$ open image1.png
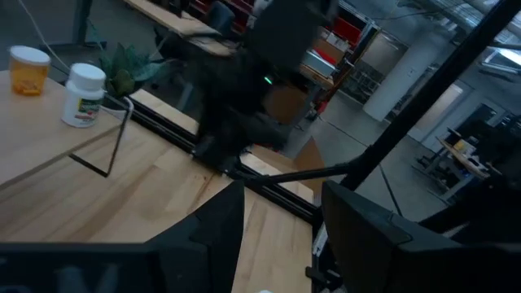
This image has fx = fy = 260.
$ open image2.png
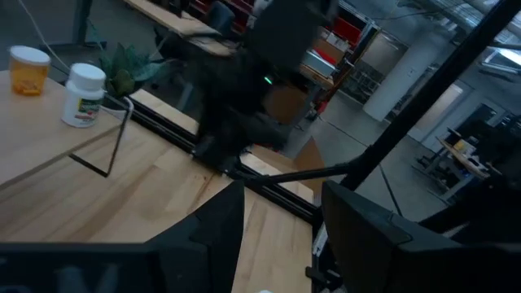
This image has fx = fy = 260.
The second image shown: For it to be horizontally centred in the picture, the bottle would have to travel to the right.
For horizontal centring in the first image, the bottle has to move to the right.
